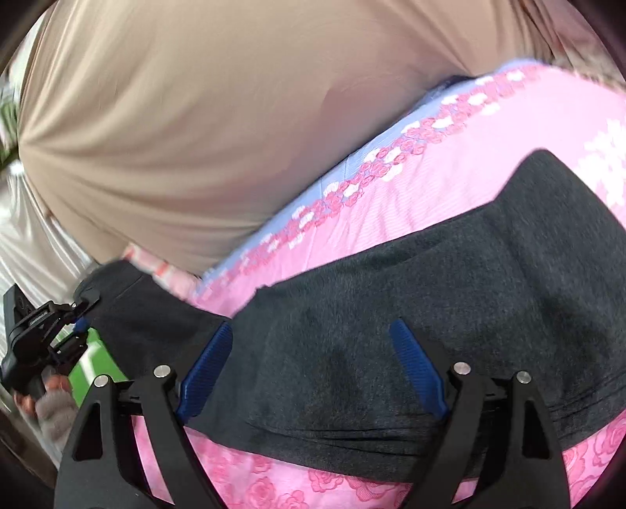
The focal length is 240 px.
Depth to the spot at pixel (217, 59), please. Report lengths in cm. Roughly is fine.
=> 29 cm.
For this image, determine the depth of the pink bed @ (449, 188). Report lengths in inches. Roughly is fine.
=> 8 in.
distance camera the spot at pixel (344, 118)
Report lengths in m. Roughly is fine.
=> 0.40 m.
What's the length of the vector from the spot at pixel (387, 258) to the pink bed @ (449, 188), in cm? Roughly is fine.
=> 11 cm.
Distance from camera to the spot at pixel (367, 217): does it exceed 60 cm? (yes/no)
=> No.
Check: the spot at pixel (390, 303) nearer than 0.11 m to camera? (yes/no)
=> No.
